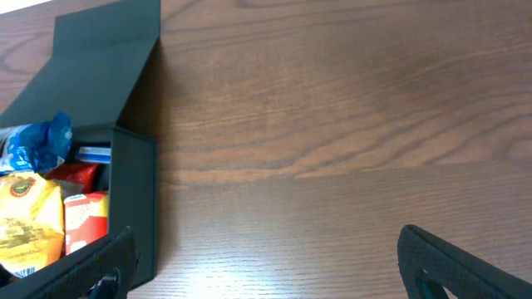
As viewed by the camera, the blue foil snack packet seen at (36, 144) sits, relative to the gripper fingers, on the left.
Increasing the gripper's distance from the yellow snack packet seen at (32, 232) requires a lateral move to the right.
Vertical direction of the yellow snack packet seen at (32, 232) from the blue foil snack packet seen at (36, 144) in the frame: down
